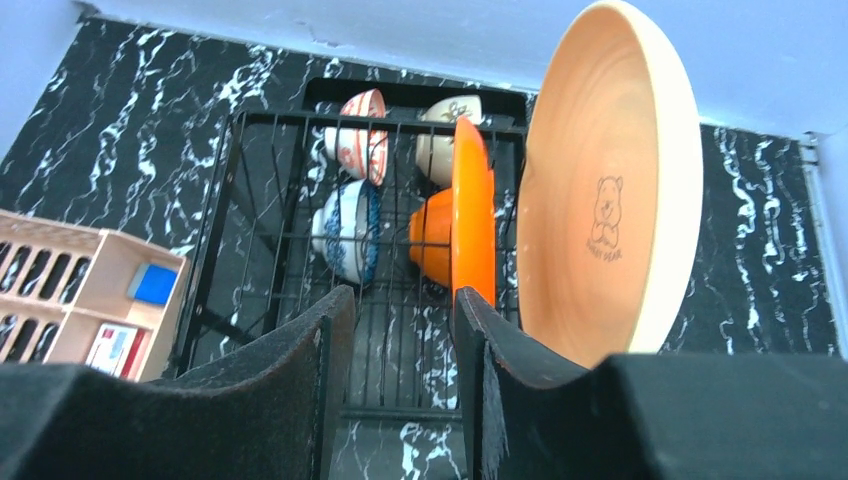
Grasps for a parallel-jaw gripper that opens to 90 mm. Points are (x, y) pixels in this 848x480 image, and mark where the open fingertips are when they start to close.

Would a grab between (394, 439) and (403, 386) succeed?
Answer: Yes

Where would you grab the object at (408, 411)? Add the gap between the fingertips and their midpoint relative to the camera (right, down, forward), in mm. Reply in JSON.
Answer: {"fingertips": [[403, 428], [404, 397]], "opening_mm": 32, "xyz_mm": [-24, 186, 479]}

